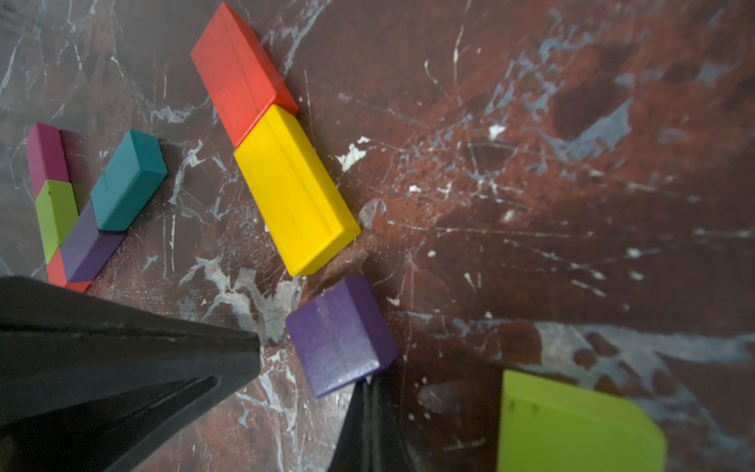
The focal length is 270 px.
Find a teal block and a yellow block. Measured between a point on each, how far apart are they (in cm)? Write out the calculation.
Teal block: pixel (135, 172), depth: about 15.2 cm
Yellow block: pixel (313, 227), depth: about 9.5 cm
Gap in the image plane: about 11.8 cm
Depth gap = 15.2 - 9.5 = 5.7 cm
Total distance = sqrt(gap in the image plane^2 + depth gap^2) = sqrt(11.8^2 + 5.7^2) = 13.1 cm
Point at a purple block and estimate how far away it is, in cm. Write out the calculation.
Position in the image: (344, 345)
Edges: (296, 352), (382, 315)
Span in the image = sqrt((382 - 296)^2 + (352 - 315)^2) = 94 px
Real span: about 3.3 cm
Distance from the camera = focal length * real span / span in the image = 270 * 3.3 / 94 = 9.5 cm
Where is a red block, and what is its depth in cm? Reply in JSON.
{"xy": [240, 76], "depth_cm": 11.4}
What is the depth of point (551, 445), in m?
0.062
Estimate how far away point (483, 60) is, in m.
0.085
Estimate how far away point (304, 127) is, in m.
0.116
